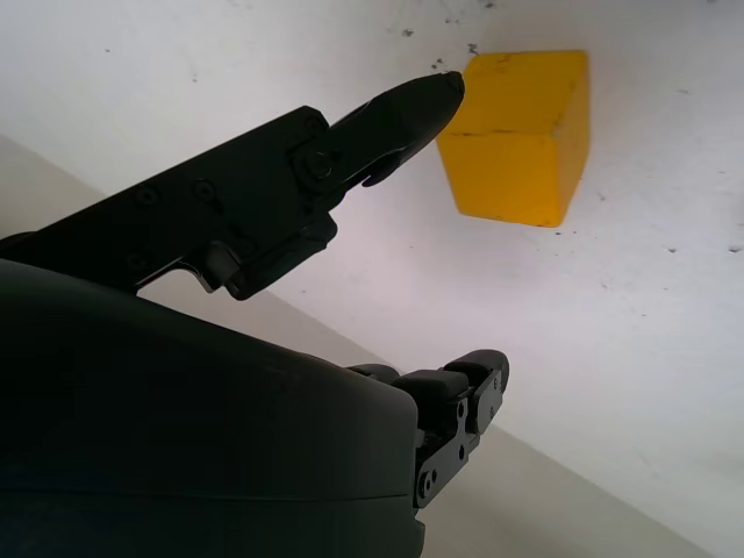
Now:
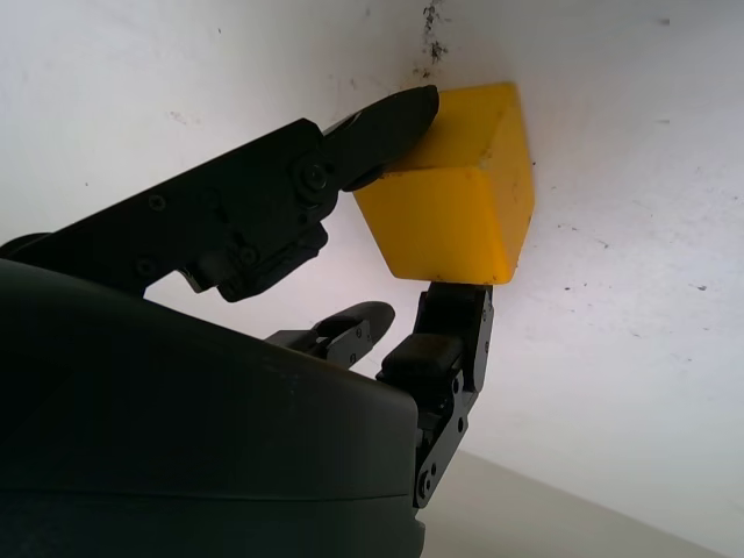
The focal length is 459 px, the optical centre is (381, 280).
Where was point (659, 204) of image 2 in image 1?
[658, 168]
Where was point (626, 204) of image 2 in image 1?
[630, 162]
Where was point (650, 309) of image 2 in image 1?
[623, 264]
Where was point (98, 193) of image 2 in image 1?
[116, 60]
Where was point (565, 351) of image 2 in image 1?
[538, 293]
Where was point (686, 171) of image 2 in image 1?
[689, 142]
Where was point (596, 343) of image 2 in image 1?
[568, 289]
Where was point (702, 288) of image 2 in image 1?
[672, 251]
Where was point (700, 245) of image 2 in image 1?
[681, 212]
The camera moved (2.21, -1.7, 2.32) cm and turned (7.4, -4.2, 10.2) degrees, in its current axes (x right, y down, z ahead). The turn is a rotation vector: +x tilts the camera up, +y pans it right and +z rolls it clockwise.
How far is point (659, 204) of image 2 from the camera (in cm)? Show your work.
Same point in image 1: (658, 168)
Lens distortion: small
Without the rotation = (658, 168) rotated by (-7.4, 4.2, -10.2) degrees = (677, 175)
Disparity in y = 175 − 204 = -29 px
Pixels from centre = 175 − 280 = -105 px
Depth = (focal length × move down − pixels from centre × move ahead) / disparity = (459 × (-1.7) − (-105) × 2.32) / (-29) = (-780.3 − (-243.6)) / (-29) = -536.7 / (-29) = 18.5 cm
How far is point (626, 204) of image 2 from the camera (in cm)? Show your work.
Same point in image 1: (630, 162)
Lens distortion: small
Without the rotation = (630, 162) rotated by (-7.4, 4.2, -10.2) degrees = (646, 174)
Disparity in y = 174 − 204 = -30 px
Pixels from centre = 174 − 280 = -106 px
Depth = (focal length × move down − pixels from centre × move ahead) / disparity = (459 × (-1.7) − (-106) × 2.32) / (-30) = (-780.3 − (-245.92)) / (-30) = -534.38 / (-30) = 17.8 cm
